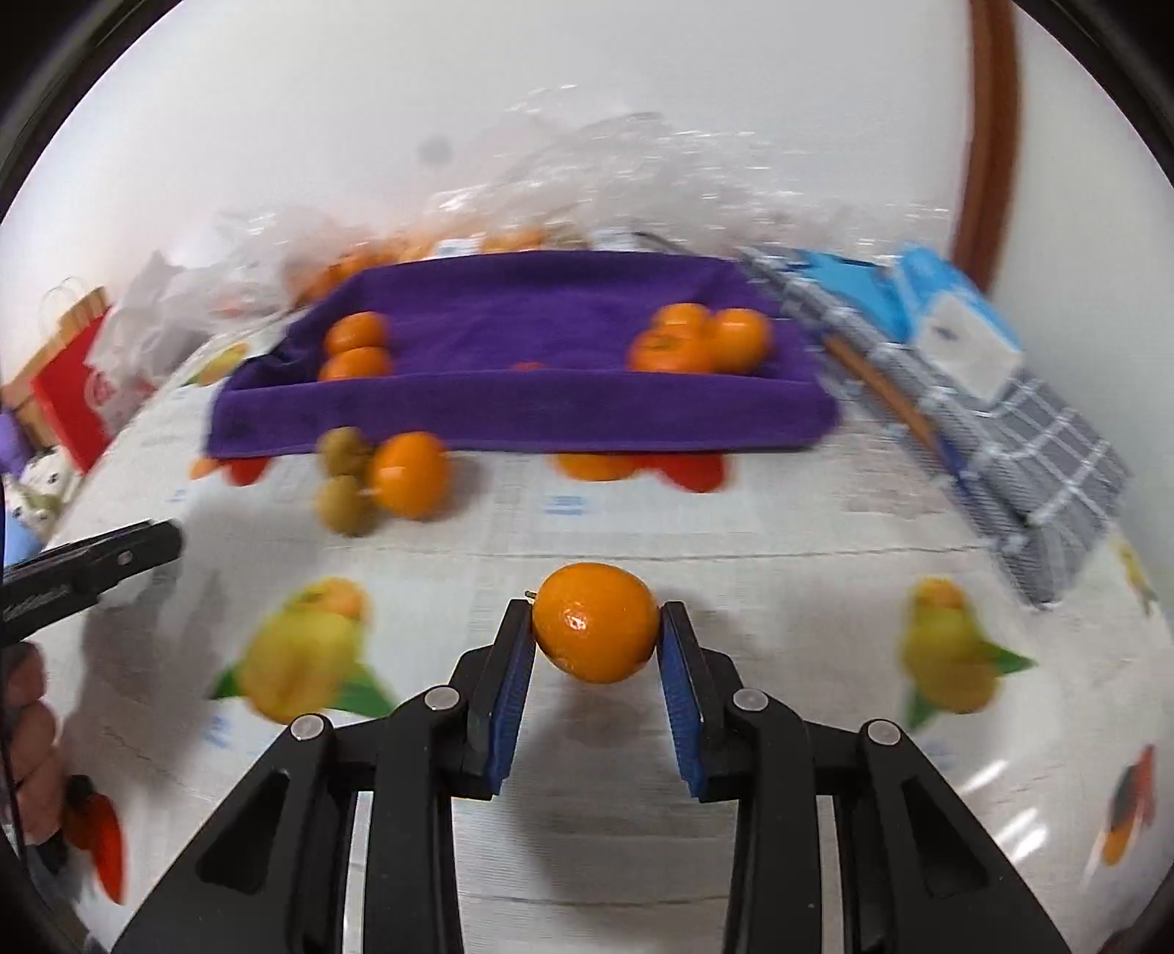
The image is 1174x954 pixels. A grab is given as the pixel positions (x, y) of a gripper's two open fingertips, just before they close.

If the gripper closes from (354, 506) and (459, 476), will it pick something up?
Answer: No

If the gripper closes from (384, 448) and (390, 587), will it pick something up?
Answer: No

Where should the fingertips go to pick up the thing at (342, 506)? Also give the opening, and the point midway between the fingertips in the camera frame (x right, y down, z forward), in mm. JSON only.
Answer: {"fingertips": [[305, 493], [475, 465]], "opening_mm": 85, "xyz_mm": [-94, -9, 187]}

